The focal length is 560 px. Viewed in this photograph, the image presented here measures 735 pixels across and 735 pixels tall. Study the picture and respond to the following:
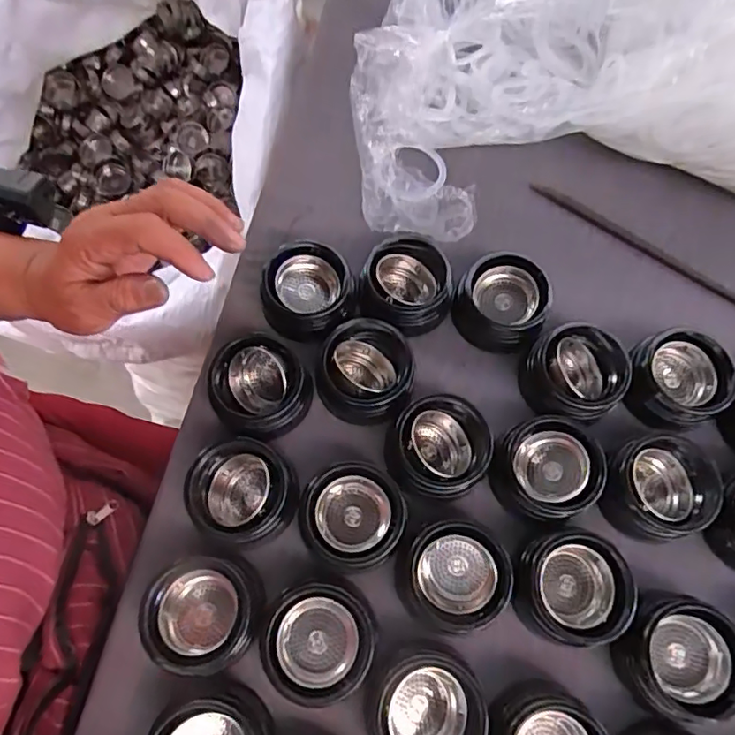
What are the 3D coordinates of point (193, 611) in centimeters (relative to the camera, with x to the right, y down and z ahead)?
(-10.1, 14.1, 32.3)

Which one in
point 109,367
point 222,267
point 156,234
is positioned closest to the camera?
point 156,234

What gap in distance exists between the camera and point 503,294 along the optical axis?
39.4 centimetres

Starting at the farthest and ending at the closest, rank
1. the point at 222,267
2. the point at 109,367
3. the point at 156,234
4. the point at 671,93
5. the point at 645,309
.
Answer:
the point at 109,367
the point at 222,267
the point at 645,309
the point at 671,93
the point at 156,234

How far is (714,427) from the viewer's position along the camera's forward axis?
1.231ft

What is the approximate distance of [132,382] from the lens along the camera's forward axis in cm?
97.6

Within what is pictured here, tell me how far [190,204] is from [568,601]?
31.8cm

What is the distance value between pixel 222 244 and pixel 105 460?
215 millimetres

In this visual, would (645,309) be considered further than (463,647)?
Yes

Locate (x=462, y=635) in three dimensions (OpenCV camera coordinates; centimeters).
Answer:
(5.6, 15.8, 33.0)

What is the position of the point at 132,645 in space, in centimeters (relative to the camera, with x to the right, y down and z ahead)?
(-14.0, 16.6, 33.4)

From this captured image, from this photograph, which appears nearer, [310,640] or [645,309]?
[310,640]

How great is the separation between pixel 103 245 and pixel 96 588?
0.226m

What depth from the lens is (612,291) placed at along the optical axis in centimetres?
41.2

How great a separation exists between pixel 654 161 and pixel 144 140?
2.277ft

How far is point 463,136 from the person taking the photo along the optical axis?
1.427 ft

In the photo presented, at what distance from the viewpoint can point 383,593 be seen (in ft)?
1.117

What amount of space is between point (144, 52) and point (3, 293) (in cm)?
62.9

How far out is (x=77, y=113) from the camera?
80.2 centimetres

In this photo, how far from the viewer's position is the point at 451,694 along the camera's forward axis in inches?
12.06

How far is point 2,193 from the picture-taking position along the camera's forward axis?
1.185ft

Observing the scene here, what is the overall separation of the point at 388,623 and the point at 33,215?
34.9 cm

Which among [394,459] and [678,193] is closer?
[394,459]
